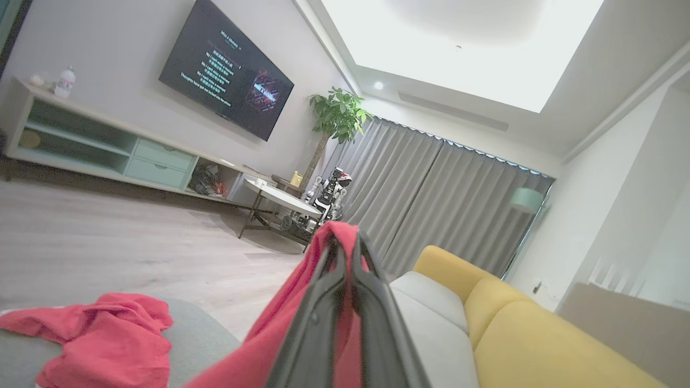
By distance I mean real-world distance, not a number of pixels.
The distance of pixel <564, 61> from pixel <619, 321> is about 1.74 metres.
Pixel <185, 134> is farther from the camera than pixel <167, 358> by 1.64 metres.
The segment joining pixel <325, 71> and pixel <145, 52> has a length of 1.69 metres.
Pixel <619, 321> has a depth from the camera of 0.95 metres.
Comparing how far pixel <325, 71> and pixel <564, 61> are from the camera, the farther is pixel <325, 71>.
The depth of pixel <519, 270> is 2.57 metres.
Measured in 3D, the distance from pixel <185, 134> to pixel <519, 270> is 3.21 metres.
Seen from the camera, pixel <145, 52> lies at a depth of 1.61 metres.
